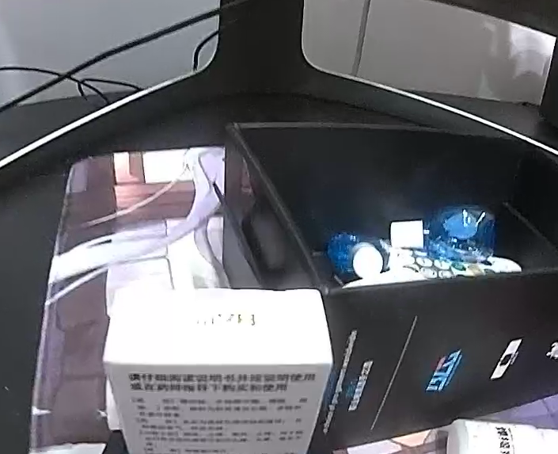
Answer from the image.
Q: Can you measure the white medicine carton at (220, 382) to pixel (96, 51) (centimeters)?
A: roughly 52.8cm
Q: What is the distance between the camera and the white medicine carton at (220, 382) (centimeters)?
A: roughly 8.1cm
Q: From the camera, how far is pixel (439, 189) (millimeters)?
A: roughly 254mm
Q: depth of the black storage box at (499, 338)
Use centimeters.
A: roughly 14.5cm
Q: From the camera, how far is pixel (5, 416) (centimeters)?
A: roughly 15.1cm
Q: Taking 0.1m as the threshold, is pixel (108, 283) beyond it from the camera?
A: yes
